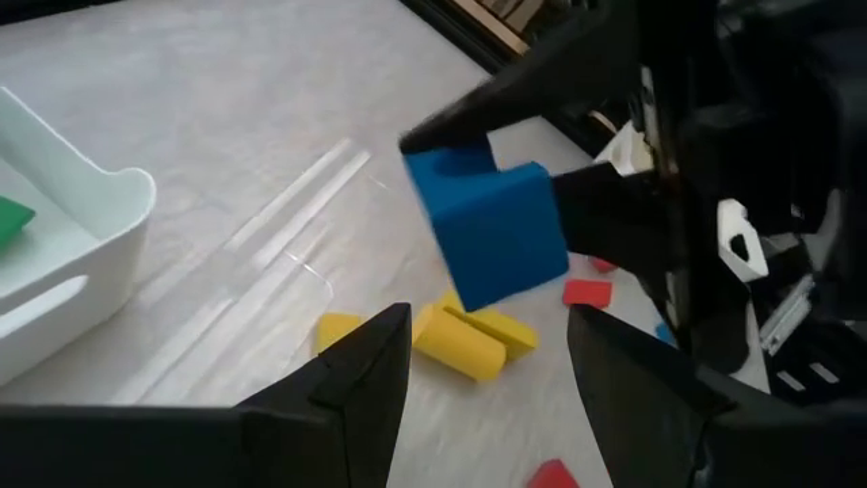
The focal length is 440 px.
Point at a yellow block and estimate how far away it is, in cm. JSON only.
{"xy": [447, 338], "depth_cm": 28.0}
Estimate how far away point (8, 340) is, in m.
0.160
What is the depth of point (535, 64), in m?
0.123
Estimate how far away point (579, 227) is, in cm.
14.6
